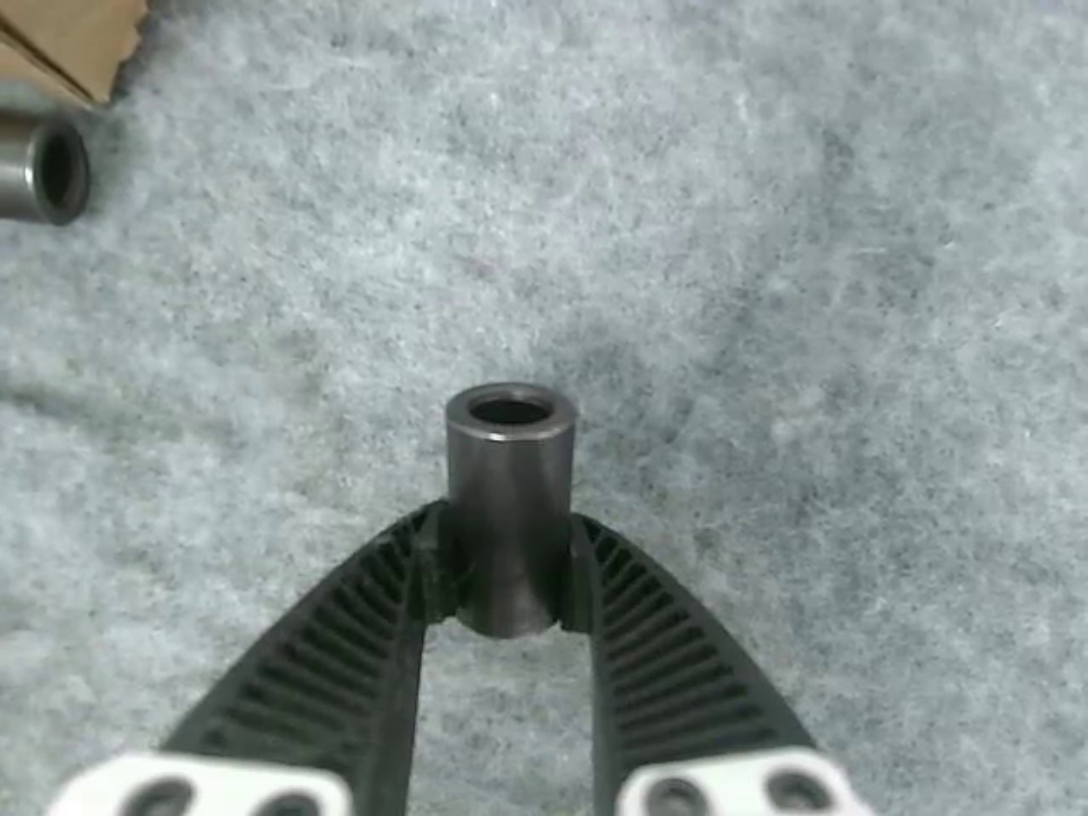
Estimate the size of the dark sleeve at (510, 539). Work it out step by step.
Real size ~ 4.1 cm
Edge pixels: (510, 383), (510, 638)
Apparent size = 638 - 383 = 255 px
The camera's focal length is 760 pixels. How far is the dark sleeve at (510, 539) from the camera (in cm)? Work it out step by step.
Depth = focal length * real size / apparent size = 760 * 4.1 / 255 = 12.2 cm
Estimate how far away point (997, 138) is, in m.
0.156
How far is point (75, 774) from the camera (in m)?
0.134
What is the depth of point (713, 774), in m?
0.074
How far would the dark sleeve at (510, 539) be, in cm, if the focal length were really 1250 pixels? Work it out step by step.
Depth = focal length * real size / apparent size = 1250 * 4.1 / 255 = 20.1 cm
